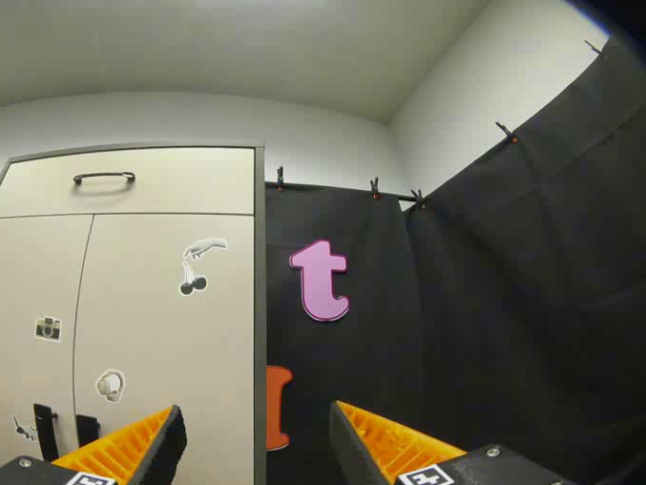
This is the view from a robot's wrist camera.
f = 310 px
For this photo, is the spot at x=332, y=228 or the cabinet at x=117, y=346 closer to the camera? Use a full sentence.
Between the spot at x=332, y=228 and the cabinet at x=117, y=346, the one that comes first in depth is the cabinet at x=117, y=346.
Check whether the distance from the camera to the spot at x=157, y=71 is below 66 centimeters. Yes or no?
no
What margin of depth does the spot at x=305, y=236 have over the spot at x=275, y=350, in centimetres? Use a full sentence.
Depth-wise, the spot at x=305, y=236 exceeds the spot at x=275, y=350 by 25.5 centimeters.
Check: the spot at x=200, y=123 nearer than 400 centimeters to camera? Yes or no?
yes
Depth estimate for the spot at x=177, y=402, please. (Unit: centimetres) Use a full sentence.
The spot at x=177, y=402 has a depth from the camera of 31.8 centimeters.
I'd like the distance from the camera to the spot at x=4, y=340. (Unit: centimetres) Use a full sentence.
The spot at x=4, y=340 lies at roughly 24.2 centimeters from the camera.
